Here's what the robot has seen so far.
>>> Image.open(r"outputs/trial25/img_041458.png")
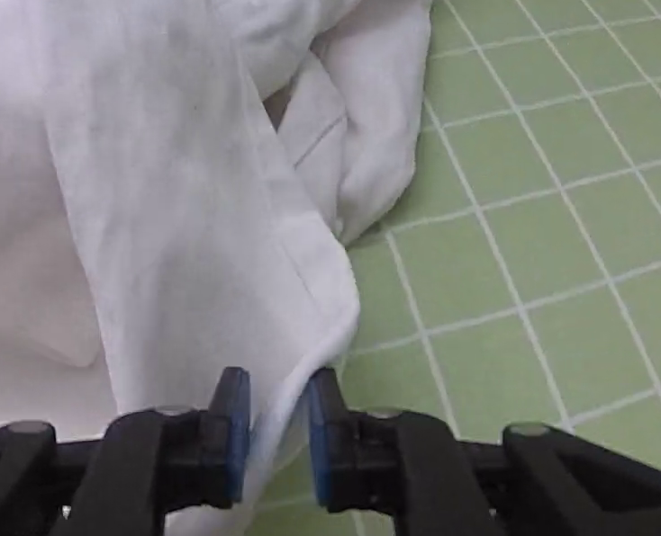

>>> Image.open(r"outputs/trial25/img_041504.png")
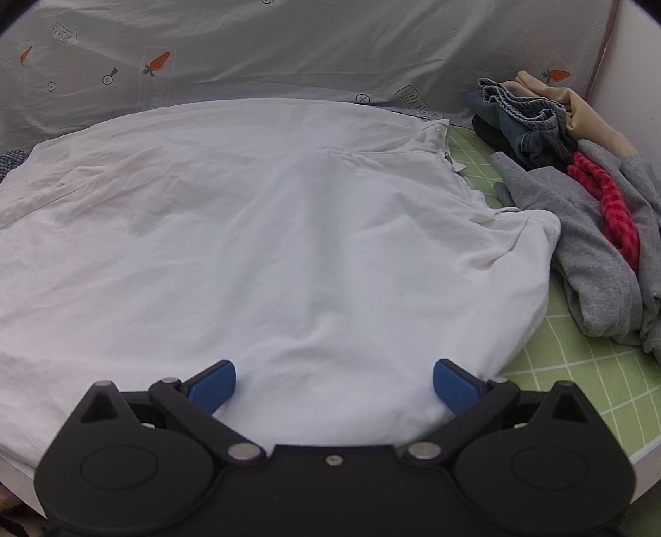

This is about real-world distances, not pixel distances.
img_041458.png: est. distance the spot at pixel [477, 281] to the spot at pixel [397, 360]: 4.3 cm
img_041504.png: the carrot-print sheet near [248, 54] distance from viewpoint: 47.0 cm
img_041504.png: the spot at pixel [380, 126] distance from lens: 38.2 cm
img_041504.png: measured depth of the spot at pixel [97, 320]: 16.7 cm
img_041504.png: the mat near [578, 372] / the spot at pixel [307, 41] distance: 66.2 cm
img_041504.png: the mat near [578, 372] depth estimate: 17.8 cm
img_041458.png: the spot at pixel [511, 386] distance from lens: 22.4 cm
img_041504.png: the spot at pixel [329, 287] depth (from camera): 20.2 cm
